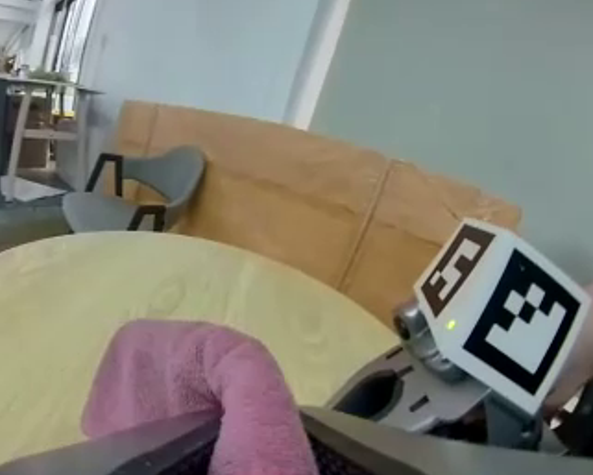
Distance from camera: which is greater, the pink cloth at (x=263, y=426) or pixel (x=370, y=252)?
Pixel (x=370, y=252)
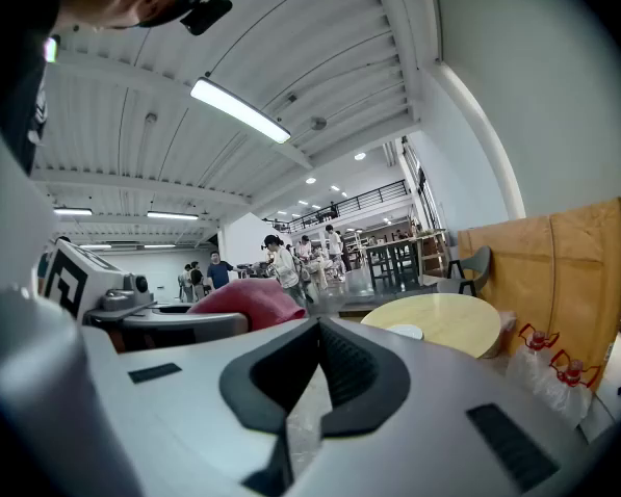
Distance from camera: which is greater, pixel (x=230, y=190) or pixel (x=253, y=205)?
Pixel (x=253, y=205)
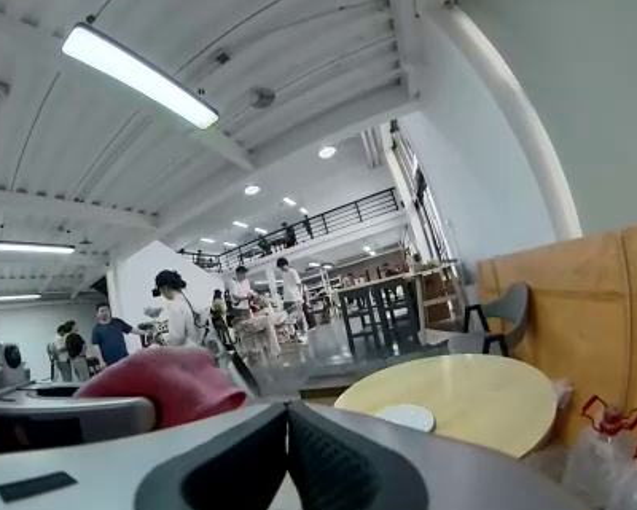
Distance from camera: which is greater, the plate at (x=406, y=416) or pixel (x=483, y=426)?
The plate at (x=406, y=416)
